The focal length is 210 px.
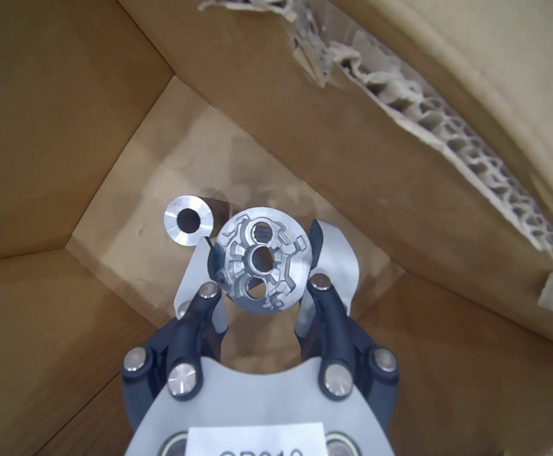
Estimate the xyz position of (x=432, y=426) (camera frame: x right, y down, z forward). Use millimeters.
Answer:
(85, 102, 99)

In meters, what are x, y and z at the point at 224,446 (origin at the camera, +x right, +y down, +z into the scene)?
(-0.011, 0.053, 0.049)

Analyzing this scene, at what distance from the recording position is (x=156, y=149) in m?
0.20

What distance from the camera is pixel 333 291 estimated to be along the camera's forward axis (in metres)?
0.08

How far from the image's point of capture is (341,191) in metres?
0.14

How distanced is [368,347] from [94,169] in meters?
0.24

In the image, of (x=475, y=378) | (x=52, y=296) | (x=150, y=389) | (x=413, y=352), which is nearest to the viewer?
(x=150, y=389)

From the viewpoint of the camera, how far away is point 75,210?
7.78 inches

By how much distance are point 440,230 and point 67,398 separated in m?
0.24

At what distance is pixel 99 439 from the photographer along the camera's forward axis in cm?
12.4

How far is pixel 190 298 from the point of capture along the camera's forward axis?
0.09m

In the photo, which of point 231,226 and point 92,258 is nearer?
point 231,226

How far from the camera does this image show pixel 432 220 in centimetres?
7.9

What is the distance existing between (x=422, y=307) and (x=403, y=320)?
1.8cm

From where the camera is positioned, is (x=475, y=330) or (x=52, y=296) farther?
(x=52, y=296)

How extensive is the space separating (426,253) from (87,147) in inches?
10.00

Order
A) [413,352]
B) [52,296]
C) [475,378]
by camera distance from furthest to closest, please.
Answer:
[52,296]
[413,352]
[475,378]

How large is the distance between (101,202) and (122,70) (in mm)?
131

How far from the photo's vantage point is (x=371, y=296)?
8.05 inches

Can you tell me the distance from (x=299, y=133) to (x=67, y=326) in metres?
0.23

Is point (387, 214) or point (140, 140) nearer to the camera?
point (387, 214)

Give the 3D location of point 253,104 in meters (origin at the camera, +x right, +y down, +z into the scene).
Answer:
(-0.010, -0.070, 0.115)

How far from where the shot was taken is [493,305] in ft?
0.34
